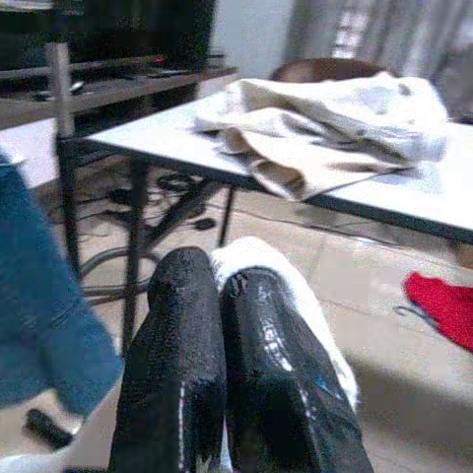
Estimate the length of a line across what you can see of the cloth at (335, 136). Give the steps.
Physical size ≈ 30.6 cm
Endpoints: (221, 142), (444, 131)
Size in pixels = √((444 - 221)² + (142 - 131)²) = 223 px
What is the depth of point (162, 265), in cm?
8.6
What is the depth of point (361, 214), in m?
0.495
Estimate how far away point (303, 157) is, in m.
0.564
